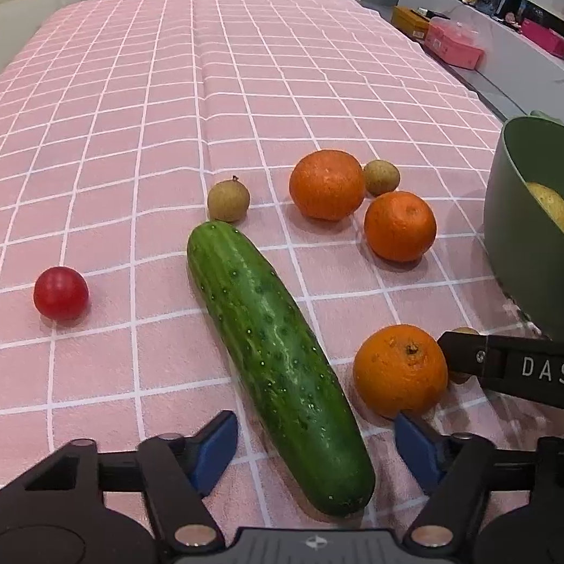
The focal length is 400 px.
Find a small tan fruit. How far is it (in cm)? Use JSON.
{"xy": [227, 197], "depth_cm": 22.4}
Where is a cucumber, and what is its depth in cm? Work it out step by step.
Pixel: (290, 382)
Edge pixels: (244, 385), (320, 347)
Span in pixels = √((320 − 244)² + (385 − 347)²) = 85 px
Actual span ≈ 3.6 cm
Depth = focal length × actual span / span in pixels = 400 × 3.6 / 85 = 16.9 cm
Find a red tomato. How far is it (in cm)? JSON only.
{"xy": [60, 297], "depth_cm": 17.0}
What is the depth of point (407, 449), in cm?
12.7
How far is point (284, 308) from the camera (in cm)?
17.1
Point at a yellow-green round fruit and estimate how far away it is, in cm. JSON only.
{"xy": [548, 197], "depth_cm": 21.5}
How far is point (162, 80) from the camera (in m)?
0.331
